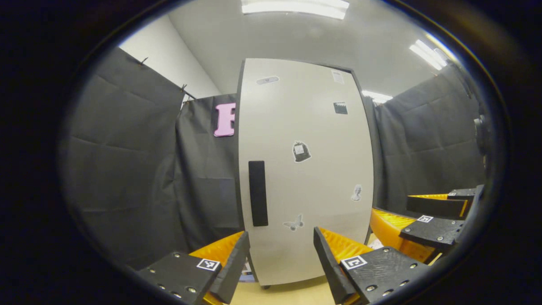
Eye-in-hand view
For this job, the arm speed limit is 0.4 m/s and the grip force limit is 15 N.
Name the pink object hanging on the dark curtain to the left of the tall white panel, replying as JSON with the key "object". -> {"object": "pink letter"}
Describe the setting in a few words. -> Indoor area enclosed by dark curtains
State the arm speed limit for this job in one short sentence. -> The arm speed limit is 0.4 m/s.
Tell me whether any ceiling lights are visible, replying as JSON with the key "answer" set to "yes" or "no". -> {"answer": "yes"}
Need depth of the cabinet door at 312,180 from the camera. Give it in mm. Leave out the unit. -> 327
